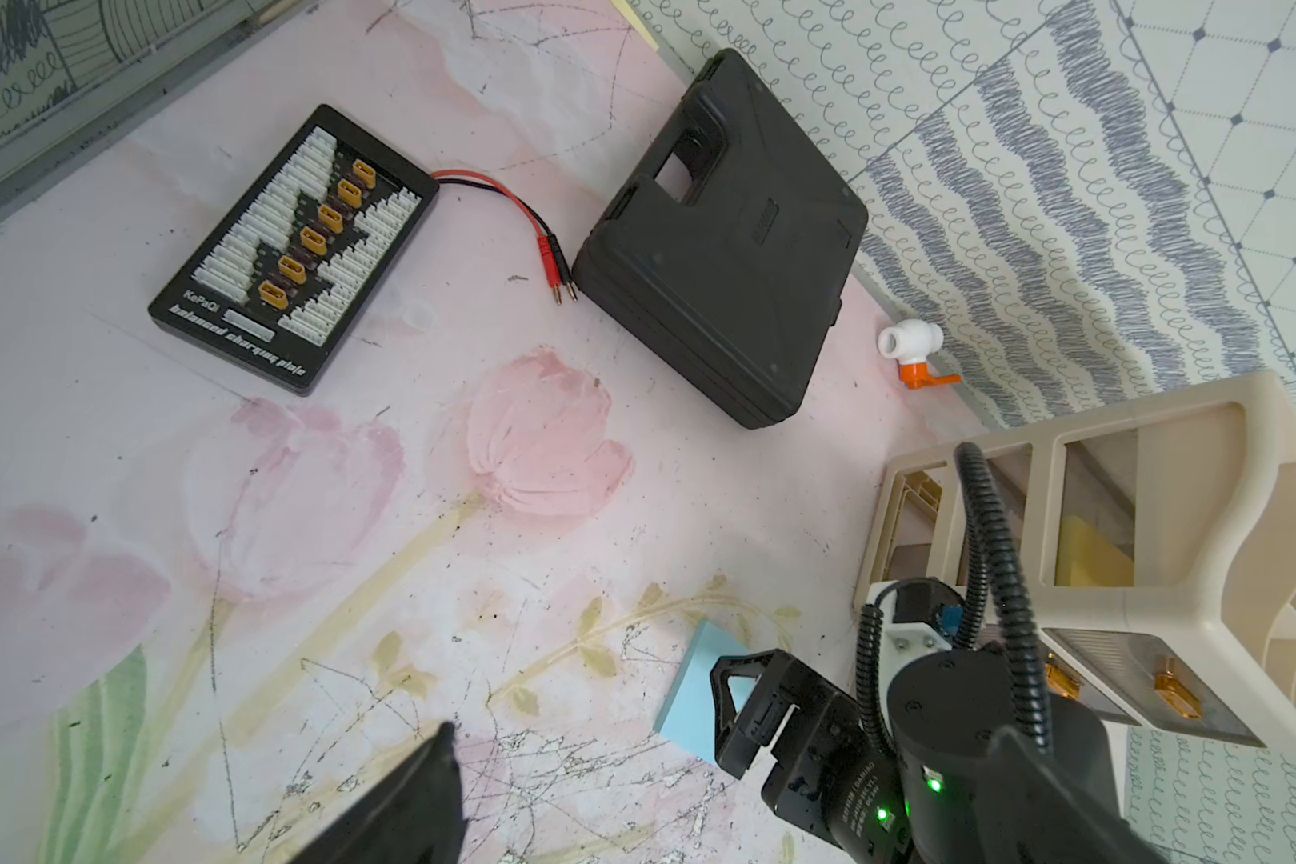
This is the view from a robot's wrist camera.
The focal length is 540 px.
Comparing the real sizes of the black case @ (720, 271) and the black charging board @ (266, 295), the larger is the black case.
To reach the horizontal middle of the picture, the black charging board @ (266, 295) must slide right.
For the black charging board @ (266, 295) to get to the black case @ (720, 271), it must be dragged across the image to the right.
